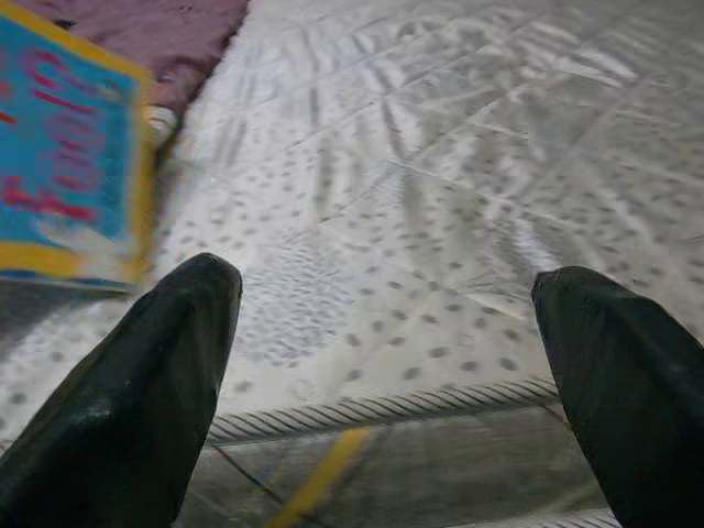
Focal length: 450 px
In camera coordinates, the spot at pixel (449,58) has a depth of 54.8 cm.
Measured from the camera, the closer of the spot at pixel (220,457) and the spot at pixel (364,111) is the spot at pixel (220,457).
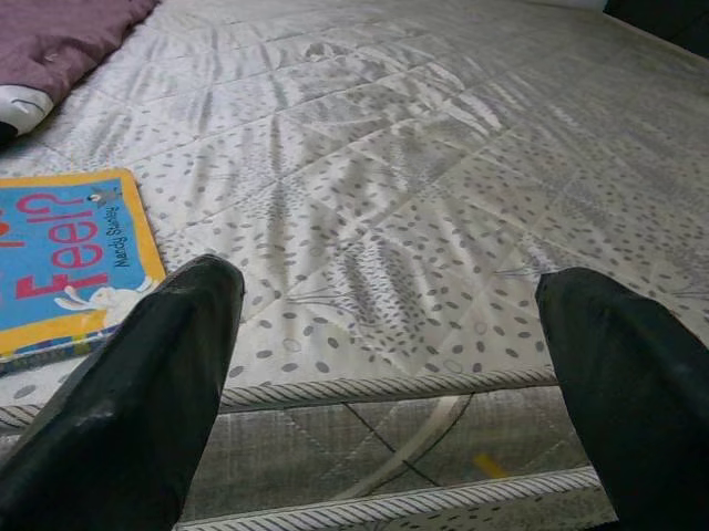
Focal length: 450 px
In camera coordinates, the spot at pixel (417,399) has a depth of 25.0 cm.
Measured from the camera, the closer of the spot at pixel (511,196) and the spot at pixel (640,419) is the spot at pixel (640,419).
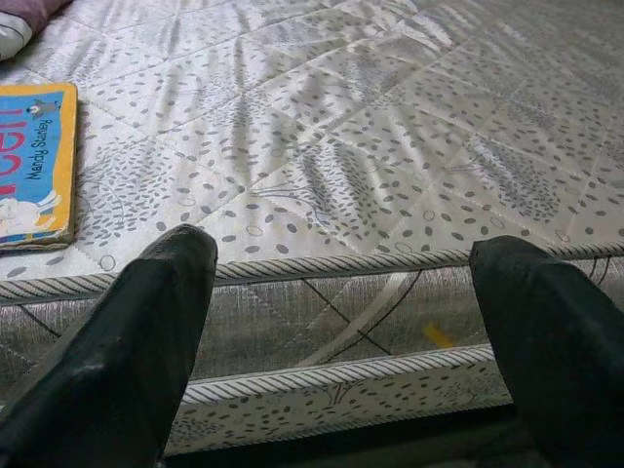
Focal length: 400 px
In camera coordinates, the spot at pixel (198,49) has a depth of 43.0 cm.
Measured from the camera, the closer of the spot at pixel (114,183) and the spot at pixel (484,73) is the spot at pixel (114,183).
